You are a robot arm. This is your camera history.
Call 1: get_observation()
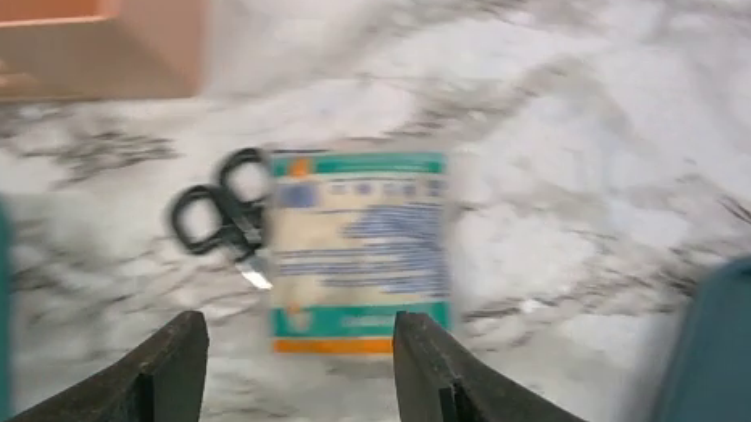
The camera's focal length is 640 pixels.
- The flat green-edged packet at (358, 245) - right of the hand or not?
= yep
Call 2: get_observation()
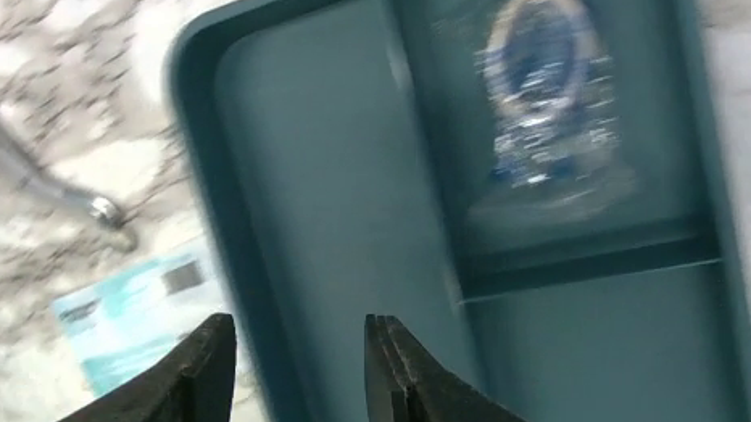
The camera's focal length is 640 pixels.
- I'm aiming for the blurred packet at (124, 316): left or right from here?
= left
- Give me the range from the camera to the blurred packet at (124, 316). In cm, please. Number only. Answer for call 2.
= 27.3
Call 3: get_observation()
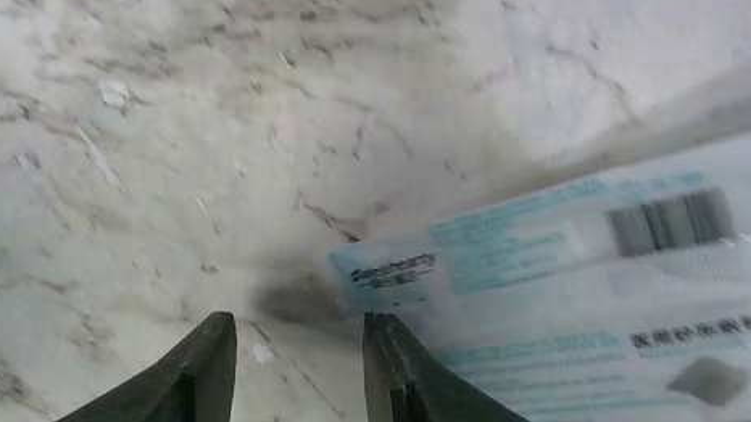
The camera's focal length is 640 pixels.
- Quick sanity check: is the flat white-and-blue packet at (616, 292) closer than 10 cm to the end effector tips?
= yep
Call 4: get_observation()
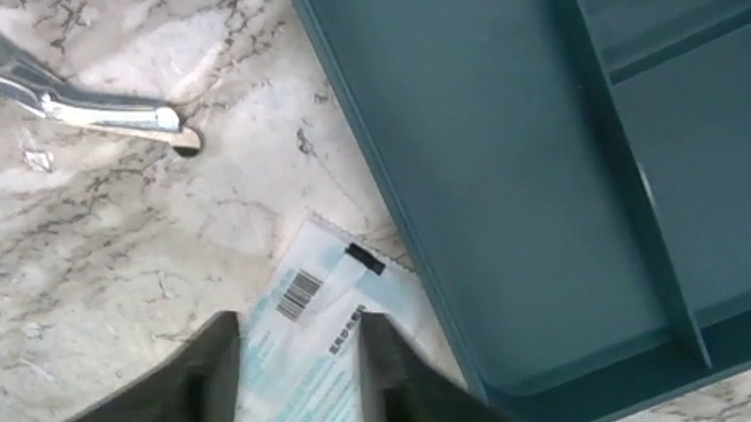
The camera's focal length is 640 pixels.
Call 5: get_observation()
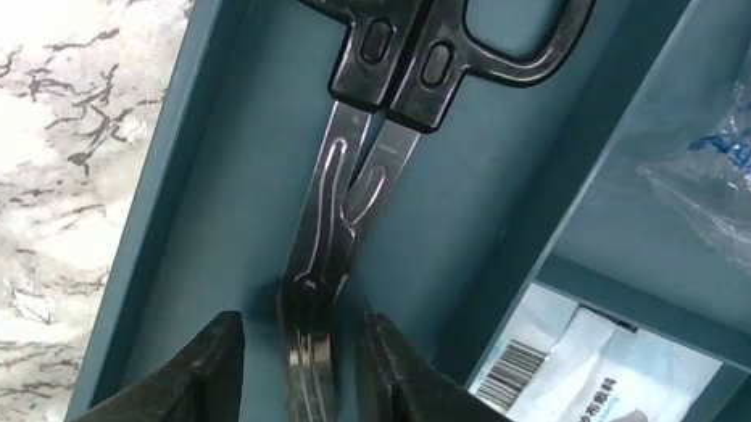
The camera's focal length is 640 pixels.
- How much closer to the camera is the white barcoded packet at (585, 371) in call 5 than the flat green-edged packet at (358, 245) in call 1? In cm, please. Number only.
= 11.9
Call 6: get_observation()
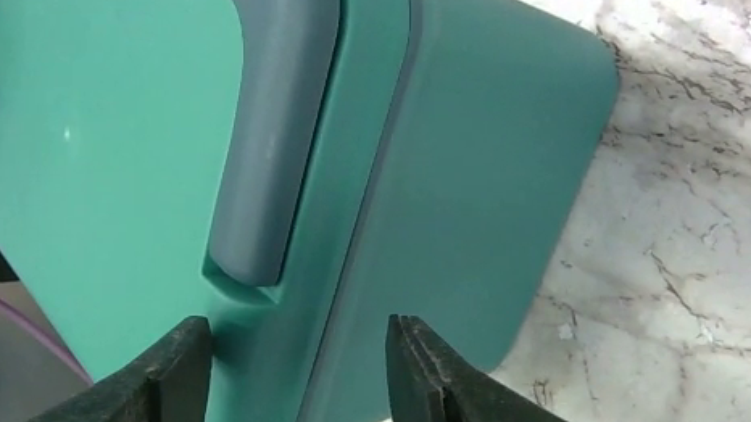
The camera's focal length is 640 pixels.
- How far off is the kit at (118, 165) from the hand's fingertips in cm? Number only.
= 7.4
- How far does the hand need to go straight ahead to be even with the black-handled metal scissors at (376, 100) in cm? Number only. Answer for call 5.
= 2.8
